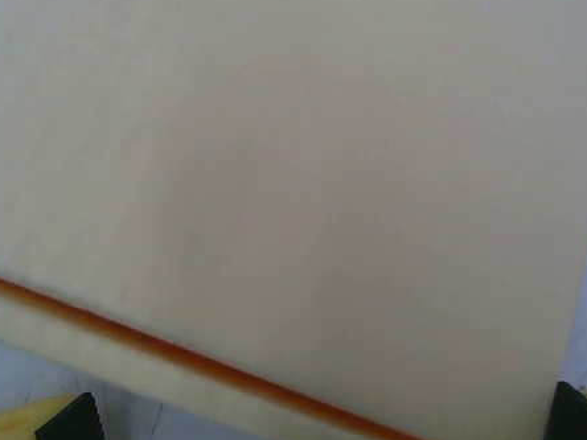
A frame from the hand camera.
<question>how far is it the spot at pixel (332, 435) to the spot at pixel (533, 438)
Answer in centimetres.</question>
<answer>3.9 centimetres</answer>
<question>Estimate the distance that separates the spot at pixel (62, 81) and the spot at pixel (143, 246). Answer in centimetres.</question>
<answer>3.8 centimetres</answer>
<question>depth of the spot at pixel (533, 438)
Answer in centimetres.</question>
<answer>9.6 centimetres</answer>
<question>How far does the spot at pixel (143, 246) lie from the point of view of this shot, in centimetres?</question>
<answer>9.8 centimetres</answer>
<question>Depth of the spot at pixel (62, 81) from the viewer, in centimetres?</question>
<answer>10.5 centimetres</answer>
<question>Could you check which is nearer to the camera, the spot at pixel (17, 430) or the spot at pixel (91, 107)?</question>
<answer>the spot at pixel (17, 430)</answer>
